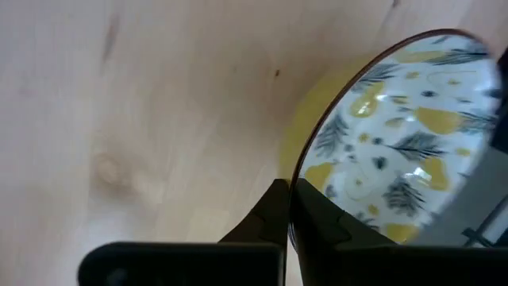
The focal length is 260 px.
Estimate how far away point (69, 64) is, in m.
0.13
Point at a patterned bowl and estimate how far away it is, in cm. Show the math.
Location: (394, 147)
Edge pixels: (332, 75), (474, 164)
Apparent size = √((474 - 332)² + (164 - 75)²) = 168 px
True size ≈ 10.0 cm
Distance = focal length × true size / apparent size = 260 × 10.0 / 168 = 15.5 cm
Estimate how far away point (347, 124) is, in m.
0.15
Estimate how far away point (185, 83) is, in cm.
13.9
